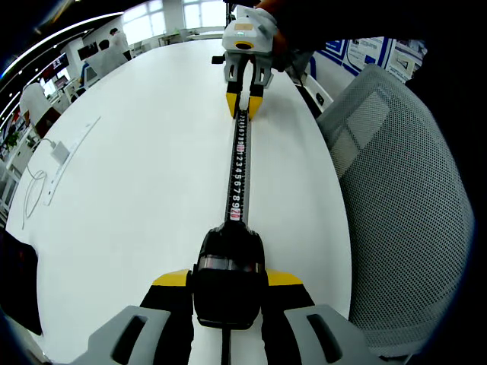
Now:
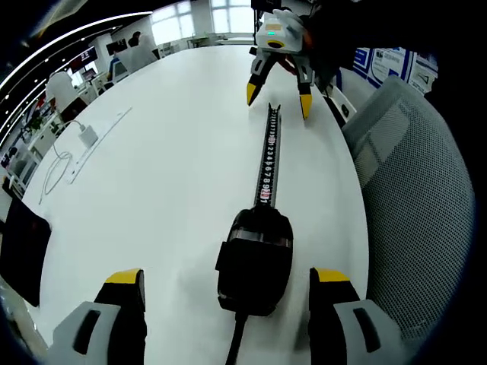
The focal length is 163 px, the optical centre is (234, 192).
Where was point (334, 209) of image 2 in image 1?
[311, 206]
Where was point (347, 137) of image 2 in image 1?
[322, 128]
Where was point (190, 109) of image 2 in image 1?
[159, 114]
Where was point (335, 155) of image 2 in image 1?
[310, 149]
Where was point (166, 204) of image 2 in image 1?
[142, 218]
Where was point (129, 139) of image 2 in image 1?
[102, 151]
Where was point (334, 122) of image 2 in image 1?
[308, 113]
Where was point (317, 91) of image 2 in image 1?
[289, 82]
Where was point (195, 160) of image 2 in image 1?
[166, 168]
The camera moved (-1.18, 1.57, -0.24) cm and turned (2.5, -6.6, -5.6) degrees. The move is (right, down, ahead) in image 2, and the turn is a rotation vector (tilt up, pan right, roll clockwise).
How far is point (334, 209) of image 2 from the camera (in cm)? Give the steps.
Same point in image 1: (311, 206)
Lens distortion: too large to triangulate
Depth by eye ≈ 18.5 cm
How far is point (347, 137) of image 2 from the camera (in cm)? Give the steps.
Same point in image 1: (322, 128)
Lens distortion: too large to triangulate
Depth by eye ≈ 27.8 cm
